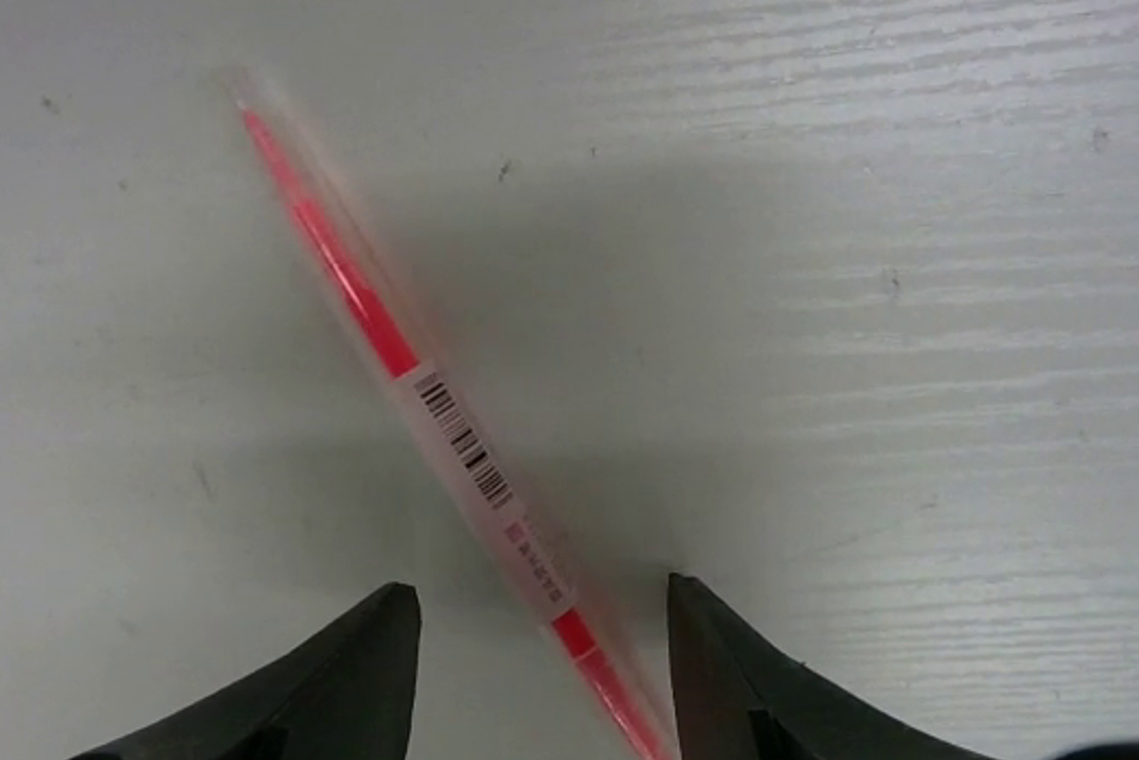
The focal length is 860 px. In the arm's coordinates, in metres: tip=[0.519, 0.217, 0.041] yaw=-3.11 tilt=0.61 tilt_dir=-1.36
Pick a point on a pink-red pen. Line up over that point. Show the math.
Pink-red pen: at (443, 414)
Where the gripper would land: (548, 583)
Gap right in the picture ≈ -0.017 m
Gap up in the picture ≈ 0.031 m
Picture right, in the arm's axes = (cos(yaw), sin(yaw)) = (cos(-3.11), sin(-3.11)) = (-1.000, -0.032)
Picture up, in the arm's axes = (-sin(yaw), cos(yaw)) = (0.032, -1.000)
Move = gap right × picture right + gap up × picture up = -0.017 × (-1.000, -0.032) + 0.031 × (0.032, -1.000) = (0.018, -0.030) m
Target = tip + move = (0.519, 0.217) + (0.018, -0.030) = (0.537, 0.187) m
Distance to move = √(0.018² + (-0.030)²) = 0.035 m
Lined up to begin with (within 0.02 m)? 0.035 ≥ 0.02, so no
